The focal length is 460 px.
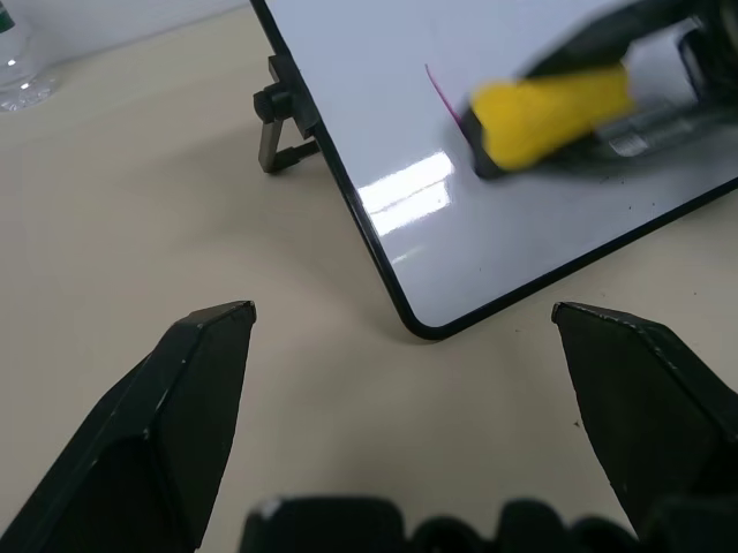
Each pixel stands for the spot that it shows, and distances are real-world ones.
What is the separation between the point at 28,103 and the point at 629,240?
499 mm

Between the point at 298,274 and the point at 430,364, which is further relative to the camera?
the point at 298,274

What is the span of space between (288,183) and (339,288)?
3.75 inches

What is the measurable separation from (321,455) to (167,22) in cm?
52.1

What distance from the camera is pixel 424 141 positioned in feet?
0.617

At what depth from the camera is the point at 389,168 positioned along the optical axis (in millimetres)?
184

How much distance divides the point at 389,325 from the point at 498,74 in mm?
119

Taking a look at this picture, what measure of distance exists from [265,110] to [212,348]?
128 millimetres

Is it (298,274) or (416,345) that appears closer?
(416,345)

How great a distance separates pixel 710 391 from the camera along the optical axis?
0.064m

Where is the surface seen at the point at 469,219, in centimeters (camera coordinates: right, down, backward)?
(4.1, -2.4, -18.7)

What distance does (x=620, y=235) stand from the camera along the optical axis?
0.645 ft

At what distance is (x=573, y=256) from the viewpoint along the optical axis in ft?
0.629

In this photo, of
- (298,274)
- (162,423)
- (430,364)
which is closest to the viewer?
(162,423)

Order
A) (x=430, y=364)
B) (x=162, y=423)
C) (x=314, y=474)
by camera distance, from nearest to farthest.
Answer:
(x=162, y=423), (x=314, y=474), (x=430, y=364)

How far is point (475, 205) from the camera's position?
18.8 centimetres

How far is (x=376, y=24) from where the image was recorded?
19.1 centimetres

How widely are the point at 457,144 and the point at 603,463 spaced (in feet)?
0.459

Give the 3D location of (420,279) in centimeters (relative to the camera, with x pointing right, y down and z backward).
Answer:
(2.0, 0.0, -18.0)

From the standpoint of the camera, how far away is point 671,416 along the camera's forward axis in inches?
2.65

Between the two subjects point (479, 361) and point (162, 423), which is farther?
point (479, 361)

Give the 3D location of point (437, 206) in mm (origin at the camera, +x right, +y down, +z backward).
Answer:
(28, -29, -185)

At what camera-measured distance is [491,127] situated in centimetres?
17.2
